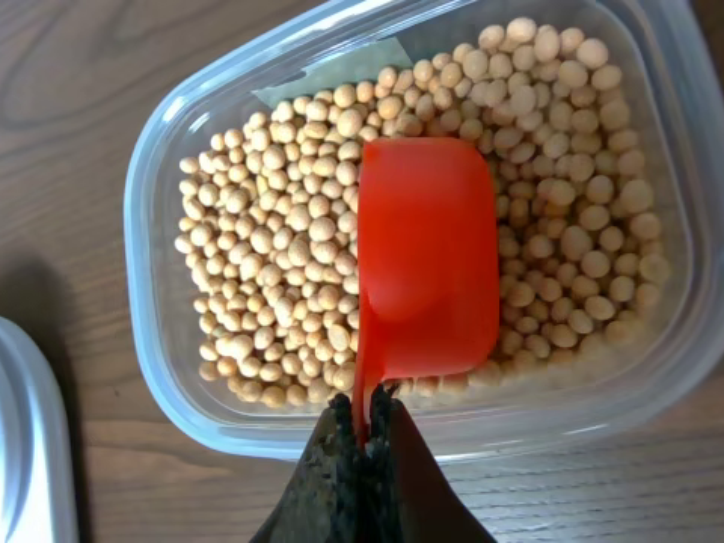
| pixel (720,438) camera range (millimetres) | 149 |
| direct distance pixel (317,177)–pixel (41,365) (millimetres) | 211 |
| estimated 3D distance, pixel (635,322) to pixel (720,438) (millimetres) | 67 |
| farther one between pixel (317,177) and pixel (697,86) | pixel (317,177) |
| camera range to pixel (64,139) (millimetres) | 289 |
| more distant of pixel (647,493) / pixel (635,322) | pixel (647,493) |
